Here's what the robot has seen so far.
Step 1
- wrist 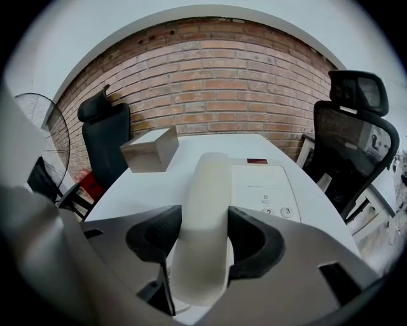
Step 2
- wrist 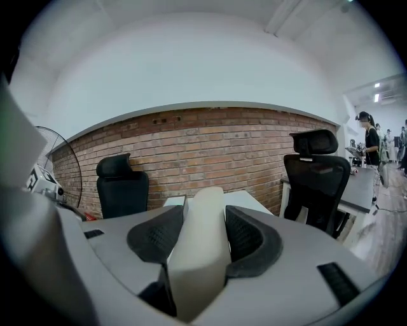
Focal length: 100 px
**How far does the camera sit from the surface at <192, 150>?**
73.8 centimeters

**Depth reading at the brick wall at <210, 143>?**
74.7 centimeters

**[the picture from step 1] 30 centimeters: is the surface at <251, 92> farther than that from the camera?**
Yes

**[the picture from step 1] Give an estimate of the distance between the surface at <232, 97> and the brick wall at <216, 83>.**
11.8 centimeters

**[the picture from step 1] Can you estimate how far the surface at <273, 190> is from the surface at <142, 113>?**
70.7 centimeters

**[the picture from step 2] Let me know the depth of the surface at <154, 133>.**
70.4 centimeters

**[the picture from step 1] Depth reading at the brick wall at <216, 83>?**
43.3 centimeters

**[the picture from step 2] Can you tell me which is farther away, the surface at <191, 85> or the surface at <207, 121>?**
The surface at <207, 121>

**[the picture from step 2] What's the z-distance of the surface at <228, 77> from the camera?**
58.4 centimeters

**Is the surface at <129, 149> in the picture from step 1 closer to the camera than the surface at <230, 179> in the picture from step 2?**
Yes

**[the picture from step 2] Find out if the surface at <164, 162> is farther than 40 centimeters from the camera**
Yes

